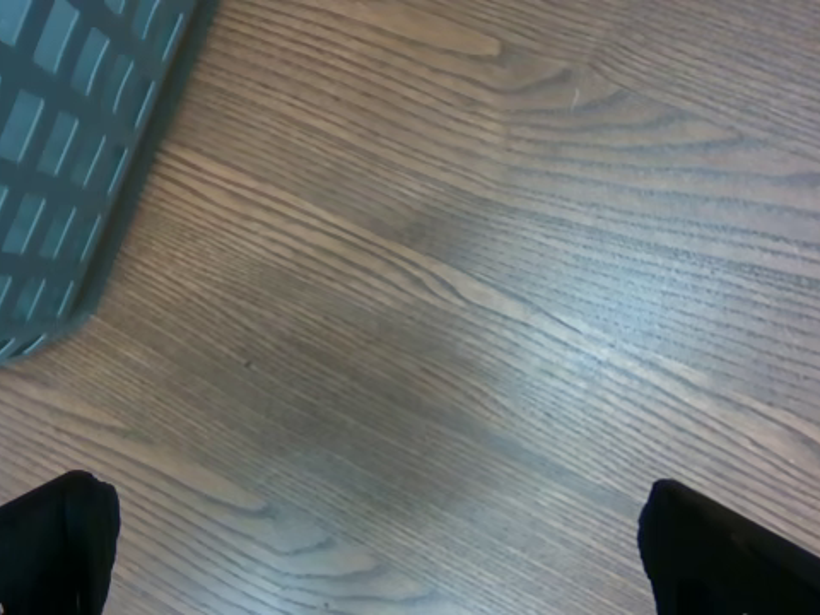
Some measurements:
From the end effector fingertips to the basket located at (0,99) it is 19 centimeters.
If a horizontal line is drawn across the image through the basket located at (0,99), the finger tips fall below it.
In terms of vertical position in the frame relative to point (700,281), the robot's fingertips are further down.
